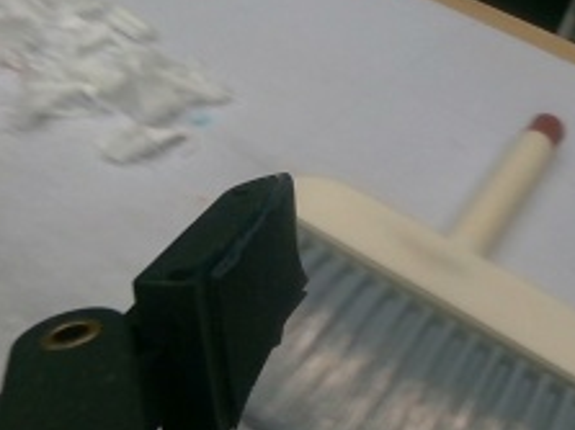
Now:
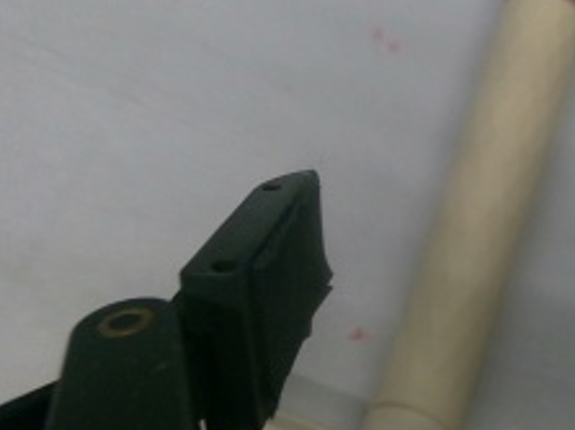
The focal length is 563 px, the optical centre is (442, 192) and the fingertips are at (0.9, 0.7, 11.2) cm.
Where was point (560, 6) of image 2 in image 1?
[545, 140]
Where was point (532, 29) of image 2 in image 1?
[530, 145]
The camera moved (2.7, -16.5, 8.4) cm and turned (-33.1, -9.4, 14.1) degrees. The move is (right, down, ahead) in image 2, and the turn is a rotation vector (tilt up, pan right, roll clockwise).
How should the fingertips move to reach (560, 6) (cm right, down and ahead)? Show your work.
Same point in image 1: (545, 140)
Lens distortion: small
With the camera's turn undone = (545, 140) rotated by (33.1, 9.4, -14.1) degrees = (621, -316)
Parallax in y = -316 − 6 = -322 px
Pixels from centre = -316 − 192 = -508 px
Depth = (focal length × move down − pixels from centre × move ahead) ÷ parallax = (563 × (-16.5) − (-508) × 8.4) ÷ (-322) = (-9289.5 − (-4267.2)) ÷ (-322) = -5022.3 ÷ (-322) = 15.6 cm
Right of the camera = (x − centre x) × depth ÷ focal length = (560 − 442) × 15.6 ÷ 563 = 3.3 cm
Down from the camera = (y − centre y) × depth ÷ focal length = (6 − 192) × 15.6 ÷ 563 = -5.2 cm
Offset = (right, down, depth) − fingertips = (3.3, -5.2, 15.6) − (0.9, 0.7, 11.2) = (2.4, -5.9, 4.4) cm
If I closed now, would that point be between the fingertips? no
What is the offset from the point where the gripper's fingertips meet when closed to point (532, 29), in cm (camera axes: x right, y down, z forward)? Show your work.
Same point in image 1: (530, 145)
Lens distortion: small
With the camera's turn undone = (530, 145) rotated by (33.1, 9.4, -14.1) degrees = (601, -300)
Parallax in y = -300 − 29 = -329 px
Pixels from centre = -300 − 192 = -492 px
Depth = (focal length × move down − pixels from centre × move ahead) ÷ parallax = (563 × (-16.5) − (-492) × 8.4) ÷ (-329) = (-9289.5 − (-4132.8)) ÷ (-329) = -5156.7 ÷ (-329) = 15.7 cm
Right of the camera = (x − centre x) × depth ÷ focal length = (532 − 442) × 15.7 ÷ 563 = 2.5 cm
Down from the camera = (y − centre y) × depth ÷ focal length = (29 − 192) × 15.7 ÷ 563 = -4.5 cm
Offset = (right, down, depth) − fingertips = (2.5, -4.5, 15.7) − (0.9, 0.7, 11.2) = (1.6, -5.2, 4.5) cm
If I closed now, would that point be between the fingertips? no
